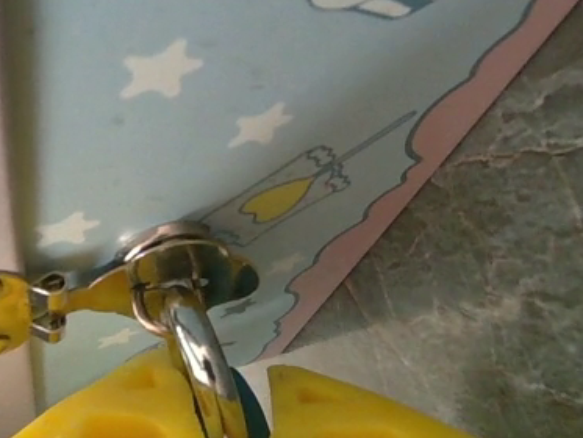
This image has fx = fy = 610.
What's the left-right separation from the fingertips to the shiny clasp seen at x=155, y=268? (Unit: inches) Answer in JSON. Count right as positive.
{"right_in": -0.5}
